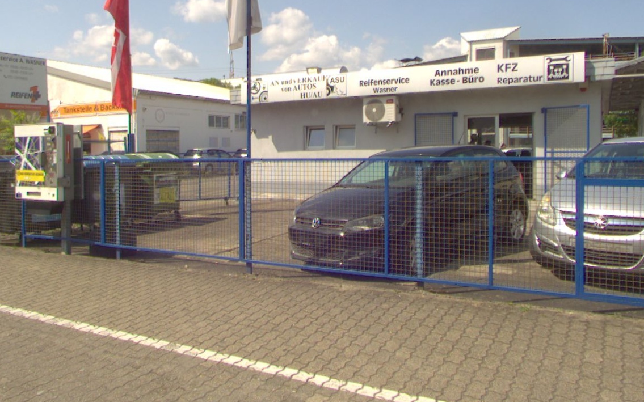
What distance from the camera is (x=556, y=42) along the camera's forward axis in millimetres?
71822

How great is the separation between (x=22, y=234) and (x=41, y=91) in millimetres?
3197

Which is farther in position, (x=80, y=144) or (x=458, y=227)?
(x=80, y=144)

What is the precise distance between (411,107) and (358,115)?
1.51 meters

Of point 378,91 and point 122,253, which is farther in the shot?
point 378,91

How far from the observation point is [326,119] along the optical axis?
1604cm

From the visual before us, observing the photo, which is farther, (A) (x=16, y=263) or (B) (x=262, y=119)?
(B) (x=262, y=119)

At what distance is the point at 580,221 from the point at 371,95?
1026 cm

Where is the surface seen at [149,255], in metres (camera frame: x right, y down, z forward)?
(-2.50, 0.76, 7.91)

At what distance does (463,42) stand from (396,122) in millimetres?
68303

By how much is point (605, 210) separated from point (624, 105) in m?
51.2

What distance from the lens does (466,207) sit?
525 centimetres

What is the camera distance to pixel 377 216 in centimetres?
610

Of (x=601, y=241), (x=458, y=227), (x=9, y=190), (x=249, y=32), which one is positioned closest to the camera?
(x=458, y=227)

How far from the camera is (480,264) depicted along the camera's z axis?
6973 mm

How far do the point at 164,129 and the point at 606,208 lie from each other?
2817 cm

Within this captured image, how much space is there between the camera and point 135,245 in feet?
25.7

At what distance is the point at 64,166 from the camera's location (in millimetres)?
7263

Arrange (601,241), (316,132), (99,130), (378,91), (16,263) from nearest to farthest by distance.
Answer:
(601,241), (16,263), (378,91), (316,132), (99,130)

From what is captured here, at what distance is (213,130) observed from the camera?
35.2 meters

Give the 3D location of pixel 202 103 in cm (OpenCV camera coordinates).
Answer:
(-745, -585, 3394)

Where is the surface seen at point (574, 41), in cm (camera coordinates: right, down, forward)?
(3095, -1906, 7089)

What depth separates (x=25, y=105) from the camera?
1007 centimetres
